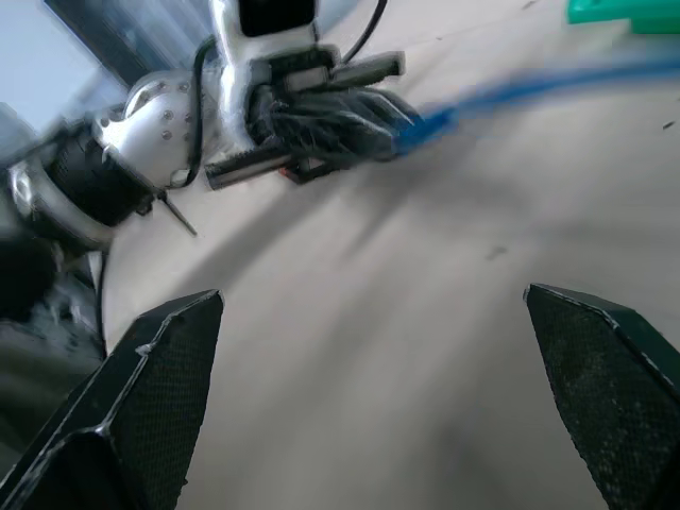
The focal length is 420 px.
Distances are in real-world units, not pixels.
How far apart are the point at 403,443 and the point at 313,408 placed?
0.140 ft

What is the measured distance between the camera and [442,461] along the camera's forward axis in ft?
0.394

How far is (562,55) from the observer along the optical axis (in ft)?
0.778

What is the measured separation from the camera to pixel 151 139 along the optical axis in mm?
250

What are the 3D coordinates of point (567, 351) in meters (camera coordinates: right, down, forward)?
(0.048, 0.020, 0.084)

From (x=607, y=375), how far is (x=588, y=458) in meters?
0.018

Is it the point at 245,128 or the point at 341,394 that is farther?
the point at 245,128

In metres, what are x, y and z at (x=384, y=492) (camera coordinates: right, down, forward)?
(0.015, 0.072, 0.125)

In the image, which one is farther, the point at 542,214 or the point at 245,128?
the point at 245,128

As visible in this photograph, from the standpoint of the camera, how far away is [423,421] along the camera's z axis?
0.135 meters

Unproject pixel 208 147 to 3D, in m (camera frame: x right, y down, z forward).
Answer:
(-0.081, -0.069, 0.271)

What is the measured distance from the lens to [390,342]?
0.167 m

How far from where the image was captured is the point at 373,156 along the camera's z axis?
0.158 m

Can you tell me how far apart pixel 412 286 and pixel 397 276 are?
1.1 centimetres

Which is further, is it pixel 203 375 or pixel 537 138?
pixel 537 138

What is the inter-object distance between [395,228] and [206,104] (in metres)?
0.142

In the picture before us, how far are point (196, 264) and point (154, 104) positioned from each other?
13.5 cm

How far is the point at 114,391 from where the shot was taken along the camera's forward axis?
6.1cm

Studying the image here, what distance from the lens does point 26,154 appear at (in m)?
0.253

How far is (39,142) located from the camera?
258 mm

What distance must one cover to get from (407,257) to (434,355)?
5.7 centimetres

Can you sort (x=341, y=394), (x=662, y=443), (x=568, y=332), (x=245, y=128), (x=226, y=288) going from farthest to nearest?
(x=226, y=288)
(x=245, y=128)
(x=341, y=394)
(x=568, y=332)
(x=662, y=443)

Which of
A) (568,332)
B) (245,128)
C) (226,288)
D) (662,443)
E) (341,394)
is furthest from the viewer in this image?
(226,288)
